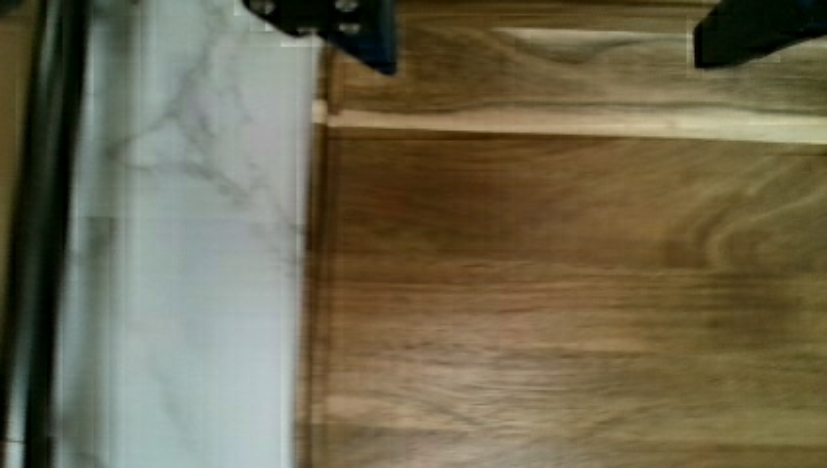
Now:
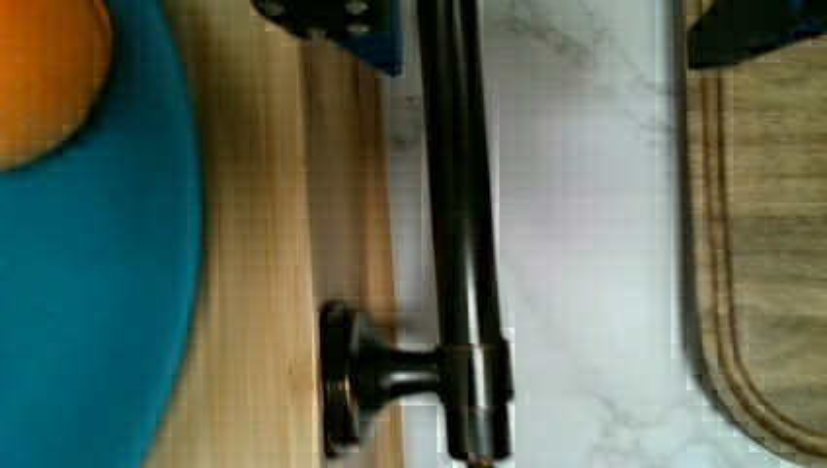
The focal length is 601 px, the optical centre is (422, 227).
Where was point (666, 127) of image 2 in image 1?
[298, 261]
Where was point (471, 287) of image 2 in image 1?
[15, 391]
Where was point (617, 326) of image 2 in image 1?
[239, 433]
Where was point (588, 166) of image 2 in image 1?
[233, 290]
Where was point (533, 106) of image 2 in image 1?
[196, 235]
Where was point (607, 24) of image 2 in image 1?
[263, 174]
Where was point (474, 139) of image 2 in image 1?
[46, 266]
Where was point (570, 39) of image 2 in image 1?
[233, 184]
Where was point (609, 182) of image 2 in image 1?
[249, 304]
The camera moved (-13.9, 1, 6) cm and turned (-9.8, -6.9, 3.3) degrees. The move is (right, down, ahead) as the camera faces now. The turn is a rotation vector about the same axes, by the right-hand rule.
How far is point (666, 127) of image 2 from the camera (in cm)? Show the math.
Same point in image 1: (298, 261)
Lens distortion: small
Corrected for the turn = (298, 261) rotated by (9.8, 6.9, -3.3) degrees = (371, 163)
Parallax in x = 371 - 666 = -295 px
Pixels from centre = 371 - 422 = -51 px
Depth = (focal length * move right - pixels from centre * move ahead) / parallax = (601 * (-13.9) - (-51) * 6) / (-295) = (-8353.9 - (-306)) / (-295) = -8047.9 / (-295) = 27.3 cm
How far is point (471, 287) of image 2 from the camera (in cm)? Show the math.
Same point in image 1: (15, 391)
Lens distortion: small
Corrected for the turn = (15, 391) rotated by (9.8, 6.9, -3.3) degrees = (130, 296)
Parallax in x = 130 - 471 = -341 px
Pixels from centre = 130 - 422 = -292 px
Depth = (focal length * move right - pixels from centre * move ahead) / parallax = (601 * (-13.9) - (-292) * 6) / (-341) = (-8353.9 - (-1752)) / (-341) = -6601.9 / (-341) = 19.4 cm
